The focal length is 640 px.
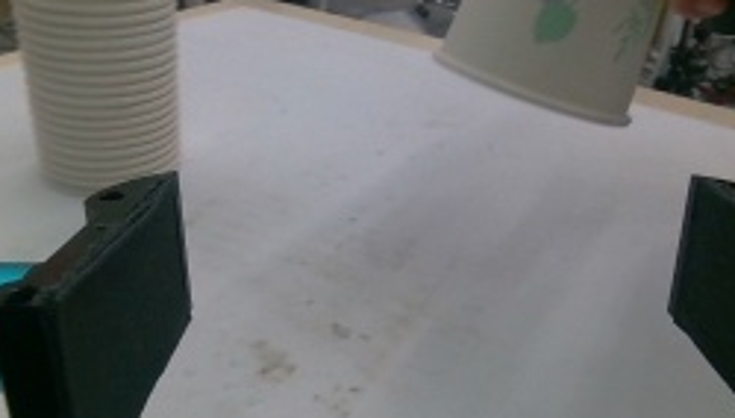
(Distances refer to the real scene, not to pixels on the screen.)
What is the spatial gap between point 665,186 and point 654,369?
0.182 metres

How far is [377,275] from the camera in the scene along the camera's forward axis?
0.285 meters

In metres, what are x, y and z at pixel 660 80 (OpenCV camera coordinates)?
(0.786, -0.344, 1.698)

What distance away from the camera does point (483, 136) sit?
1.420ft

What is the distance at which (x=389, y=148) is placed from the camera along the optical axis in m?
0.402

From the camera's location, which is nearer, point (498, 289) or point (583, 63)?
point (583, 63)

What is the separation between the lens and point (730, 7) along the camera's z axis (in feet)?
0.872

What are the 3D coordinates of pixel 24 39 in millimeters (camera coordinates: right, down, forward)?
(-156, -77, 290)

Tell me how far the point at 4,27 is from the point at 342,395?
108.45 inches

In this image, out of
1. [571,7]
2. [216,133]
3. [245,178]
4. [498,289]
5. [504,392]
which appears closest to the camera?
[571,7]

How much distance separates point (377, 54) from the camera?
0.572 m

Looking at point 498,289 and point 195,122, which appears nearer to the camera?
point 498,289

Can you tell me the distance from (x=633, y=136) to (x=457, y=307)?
0.267 meters

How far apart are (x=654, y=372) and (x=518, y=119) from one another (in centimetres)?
25.8

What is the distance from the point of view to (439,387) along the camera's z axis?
9.07 inches

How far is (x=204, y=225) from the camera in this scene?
12.03 inches

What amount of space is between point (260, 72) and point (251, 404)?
1.102 feet

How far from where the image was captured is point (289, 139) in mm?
399

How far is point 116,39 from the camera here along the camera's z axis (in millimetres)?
286

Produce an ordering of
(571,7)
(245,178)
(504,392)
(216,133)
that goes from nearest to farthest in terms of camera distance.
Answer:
(571,7), (504,392), (245,178), (216,133)

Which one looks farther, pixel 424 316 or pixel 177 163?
pixel 177 163

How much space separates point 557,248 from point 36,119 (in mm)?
263

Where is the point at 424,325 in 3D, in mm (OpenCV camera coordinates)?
(23, 47, 259)
